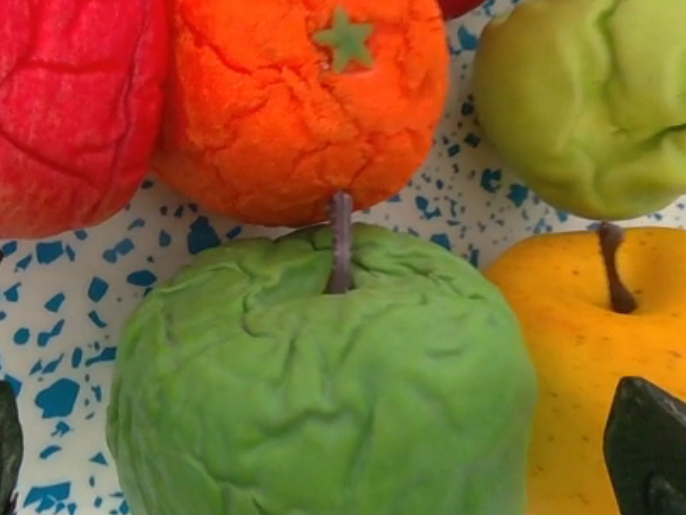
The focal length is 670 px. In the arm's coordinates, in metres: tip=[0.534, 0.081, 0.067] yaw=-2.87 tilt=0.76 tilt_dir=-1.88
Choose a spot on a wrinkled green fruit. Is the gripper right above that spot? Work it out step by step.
Wrinkled green fruit: at (320, 343)
Where the gripper would land: (315, 415)
Gap right in the image ≈ -0.004 m
Gap up in the image ≈ 0.012 m
Image right, in the arm's axes = (cos(yaw), sin(yaw)) = (cos(-2.87), sin(-2.87)) = (-0.963, -0.268)
Image up, in the arm's axes = (-sin(yaw), cos(yaw)) = (0.268, -0.963)
Move = gap right × image right + gap up × image up = -0.004 × (-0.963, -0.268) + 0.012 × (0.268, -0.963) = (0.007, -0.010) m
New position = tip + move = (0.534, 0.081) + (0.007, -0.010) = (0.541, 0.071) m
Length of the move = √(0.007² + (-0.010)²) = 0.012 m
Lined up (within 0.02 m)? 0.012 < 0.02, so yes
